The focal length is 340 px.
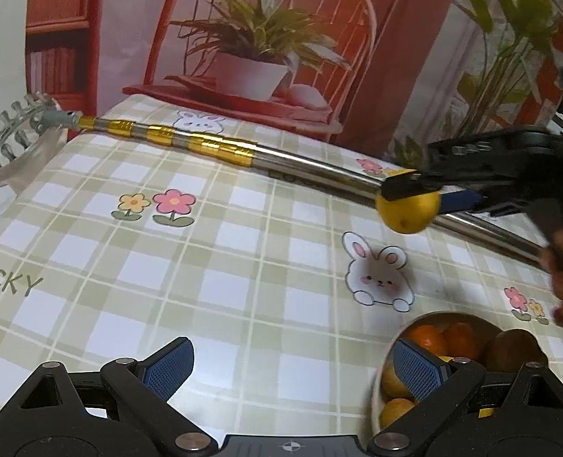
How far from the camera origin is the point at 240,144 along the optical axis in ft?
1.238

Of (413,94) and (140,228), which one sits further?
(413,94)

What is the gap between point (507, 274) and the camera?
0.367 m

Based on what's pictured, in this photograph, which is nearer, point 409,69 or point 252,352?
point 252,352

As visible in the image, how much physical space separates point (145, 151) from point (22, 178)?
20.2cm

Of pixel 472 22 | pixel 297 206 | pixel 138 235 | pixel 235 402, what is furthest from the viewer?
pixel 472 22

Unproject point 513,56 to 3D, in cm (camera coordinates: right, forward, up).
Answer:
(48.9, 53.0, 38.7)

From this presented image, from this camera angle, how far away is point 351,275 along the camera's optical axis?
0.967 ft

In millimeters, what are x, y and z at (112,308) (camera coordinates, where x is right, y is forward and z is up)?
(-119, 211, -53)

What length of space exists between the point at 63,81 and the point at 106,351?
64.7cm

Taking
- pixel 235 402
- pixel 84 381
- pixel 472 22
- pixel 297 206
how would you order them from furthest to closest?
pixel 472 22, pixel 297 206, pixel 235 402, pixel 84 381

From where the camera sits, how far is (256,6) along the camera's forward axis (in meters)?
0.513

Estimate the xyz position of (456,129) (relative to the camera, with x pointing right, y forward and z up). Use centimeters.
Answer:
(38.4, 66.0, 22.9)

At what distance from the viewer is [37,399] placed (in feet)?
0.217

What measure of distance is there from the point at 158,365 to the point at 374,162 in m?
0.460

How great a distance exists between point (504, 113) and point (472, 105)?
0.296ft

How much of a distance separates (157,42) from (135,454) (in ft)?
2.201

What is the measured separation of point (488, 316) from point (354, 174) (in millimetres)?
218

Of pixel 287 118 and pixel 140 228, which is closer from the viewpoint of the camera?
pixel 140 228

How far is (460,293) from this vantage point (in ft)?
1.031

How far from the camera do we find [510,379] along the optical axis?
78 mm

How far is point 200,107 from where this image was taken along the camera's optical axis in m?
0.645

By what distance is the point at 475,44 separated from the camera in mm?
529
